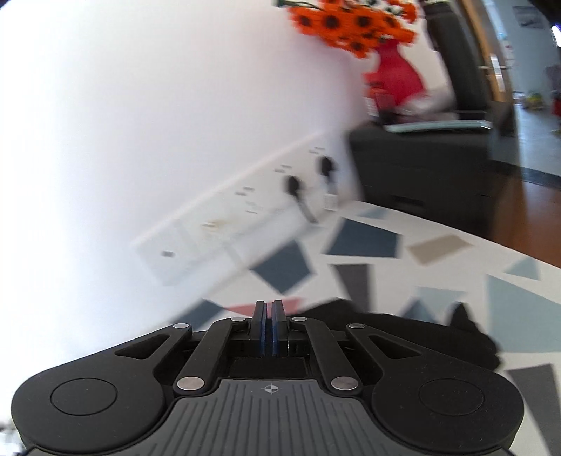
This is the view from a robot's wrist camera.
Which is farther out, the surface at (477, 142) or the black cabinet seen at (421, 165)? the black cabinet seen at (421, 165)
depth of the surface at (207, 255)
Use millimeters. 456 millimeters
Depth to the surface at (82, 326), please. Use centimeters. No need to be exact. 38 centimeters
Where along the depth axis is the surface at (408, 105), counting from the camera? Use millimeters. 359 millimeters
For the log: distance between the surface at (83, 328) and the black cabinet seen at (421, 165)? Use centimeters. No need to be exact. 63 centimeters
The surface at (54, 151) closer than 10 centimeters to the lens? nope
